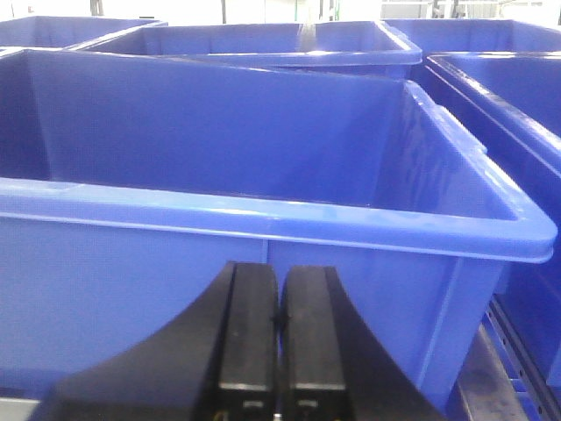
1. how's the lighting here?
bright and fairly even
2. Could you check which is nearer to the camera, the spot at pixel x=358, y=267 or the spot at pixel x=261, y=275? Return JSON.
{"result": "spot at pixel x=261, y=275"}
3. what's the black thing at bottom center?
the gripper's fingers
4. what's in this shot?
A black gripper sits in front of a large blue plastic bin that looks empty, with more blue bins behind and beside it.
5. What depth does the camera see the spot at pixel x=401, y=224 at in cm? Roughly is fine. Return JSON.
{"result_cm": 22}
